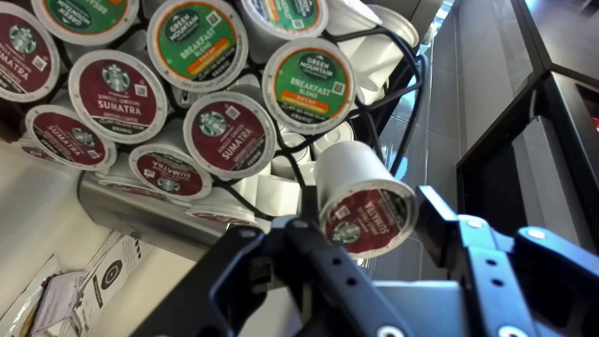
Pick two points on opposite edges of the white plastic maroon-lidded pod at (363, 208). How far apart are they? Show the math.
Actual size ~ 6.0 cm
Endpoints: (317, 160), (399, 244)
Size in pixels = sqrt((399 - 317)**2 + (244 - 160)**2) = 117 px
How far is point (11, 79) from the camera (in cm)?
18.4
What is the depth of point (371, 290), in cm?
8.3
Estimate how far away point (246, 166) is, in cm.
18.8
